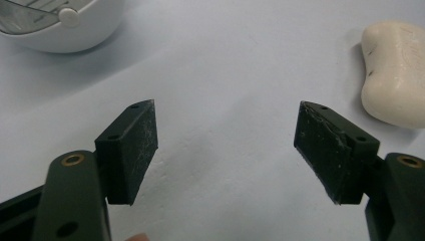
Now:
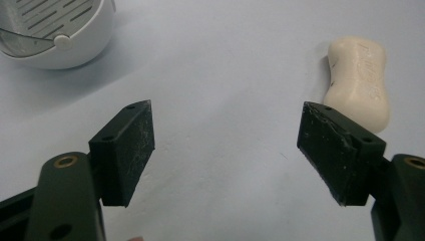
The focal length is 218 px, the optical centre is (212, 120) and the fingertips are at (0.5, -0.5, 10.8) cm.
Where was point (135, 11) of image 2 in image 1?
out of view
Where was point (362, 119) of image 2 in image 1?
[411, 112]
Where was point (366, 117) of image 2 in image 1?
[417, 110]
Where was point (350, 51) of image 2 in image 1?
[392, 36]
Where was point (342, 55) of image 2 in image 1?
[381, 41]
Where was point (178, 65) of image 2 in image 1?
[195, 53]
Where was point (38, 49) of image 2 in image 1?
[38, 27]
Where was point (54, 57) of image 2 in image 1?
[58, 36]
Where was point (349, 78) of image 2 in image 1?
[393, 66]
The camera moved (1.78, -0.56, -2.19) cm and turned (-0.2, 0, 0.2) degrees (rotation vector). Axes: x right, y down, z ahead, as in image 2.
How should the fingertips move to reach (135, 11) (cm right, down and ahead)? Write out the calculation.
Same point in image 1: out of view, so can't triangulate
Depth by eye ≈ 21.7 cm
Right of the camera = (x − centre x) × depth / focal length = (135 − 212) × 21.7 / 218 = -7.7 cm
Down from the camera = (y − centre y) × depth / focal length = (11 − 120) × 21.7 / 218 = -10.8 cm
From the fingertips = (right, down, depth) − fingertips = (-7.7, -10.8, 21.7) − (0.5, -0.5, 10.8) = (-8.2, -10.3, 10.9) cm
Between the fingers? no
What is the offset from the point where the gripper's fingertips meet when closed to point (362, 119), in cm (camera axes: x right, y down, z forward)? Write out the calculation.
Same point in image 1: (411, 112)
Lens distortion: small
With the camera's turn undone = (411, 112) rotated by (0.2, 0, -0.2) degrees = (411, 111)
Shift in x = 411 − 362 = 49 px
Pixels from centre = 411 − 212 = 199 px
Depth = (focal length × move right − pixels from centre × move ahead) / shift = (218 × 1.78 − 199 × (-2.19)) / 49 = (388.04 − (-435.81)) / 49 = 823.85 / 49 = 16.8 cm
Right of the camera = (x − centre x) × depth / focal length = (362 − 212) × 16.8 / 218 = 11.6 cm
Down from the camera = (y − centre y) × depth / focal length = (119 − 120) × 16.8 / 218 = -0.1 cm
From the fingertips = (right, down, depth) − fingertips = (11.6, -0.1, 16.8) − (0.5, -0.5, 10.8) = (11.1, 0.4, 6.0) cm
Between the fingers? no
